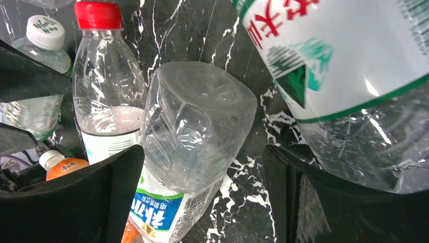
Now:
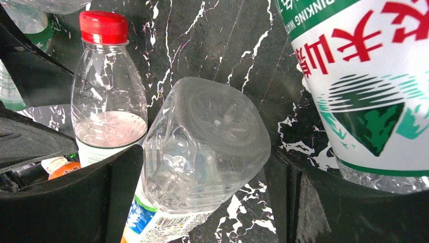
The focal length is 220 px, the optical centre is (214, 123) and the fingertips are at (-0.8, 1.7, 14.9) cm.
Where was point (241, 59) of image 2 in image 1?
[222, 38]
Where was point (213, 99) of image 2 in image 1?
[198, 76]
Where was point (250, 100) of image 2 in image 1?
[232, 76]
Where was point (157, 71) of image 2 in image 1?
[146, 58]
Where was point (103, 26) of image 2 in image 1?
[98, 11]
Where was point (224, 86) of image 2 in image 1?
[207, 63]
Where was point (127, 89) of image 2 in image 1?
[125, 75]
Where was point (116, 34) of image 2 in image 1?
[110, 19]
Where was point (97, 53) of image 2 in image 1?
[94, 39]
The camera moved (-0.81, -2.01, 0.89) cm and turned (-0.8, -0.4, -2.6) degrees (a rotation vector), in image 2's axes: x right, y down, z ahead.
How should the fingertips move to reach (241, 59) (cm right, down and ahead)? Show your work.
Same point in image 1: (222, 38)
Lens distortion: small
Without the rotation = (222, 38) rotated by (0.8, 0.4, 2.6) degrees = (228, 35)
Shift in y = 35 - 59 = -24 px
Pixels from centre = 35 - 123 = -88 px
Depth = (focal length * move down - pixels from centre * move ahead) / shift = (220 * (-2.01) - (-88) * 0.89) / (-24) = (-442.2 - (-78.32)) / (-24) = -363.88 / (-24) = 15.2 cm
Right of the camera = (x - centre x) * depth / focal length = (241 - 214) * 15.2 / 220 = 1.9 cm
Down from the camera = (y - centre y) * depth / focal length = (59 - 123) * 15.2 / 220 = -4.4 cm
From the fingertips = (right, down, depth) - fingertips = (1.9, -4.4, 15.2) - (-0.8, 1.7, 14.9) = (2.7, -6.1, 0.3) cm
If I closed now, would that point be between the fingertips? no
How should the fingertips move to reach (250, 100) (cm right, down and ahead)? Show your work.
Same point in image 1: (232, 76)
Lens distortion: small
Without the rotation = (232, 76) rotated by (0.8, 0.4, 2.6) degrees = (236, 74)
Shift in y = 74 - 100 = -26 px
Pixels from centre = 74 - 123 = -49 px
Depth = (focal length * move down - pixels from centre * move ahead) / shift = (220 * (-2.01) - (-49) * 0.89) / (-26) = (-442.2 - (-43.61)) / (-26) = -398.59 / (-26) = 15.3 cm
Right of the camera = (x - centre x) * depth / focal length = (250 - 214) * 15.3 / 220 = 2.5 cm
Down from the camera = (y - centre y) * depth / focal length = (100 - 123) * 15.3 / 220 = -1.6 cm
From the fingertips = (right, down, depth) - fingertips = (2.5, -1.6, 15.3) - (-0.8, 1.7, 14.9) = (3.3, -3.3, 0.4) cm
If I closed now, would that point be between the fingertips? no
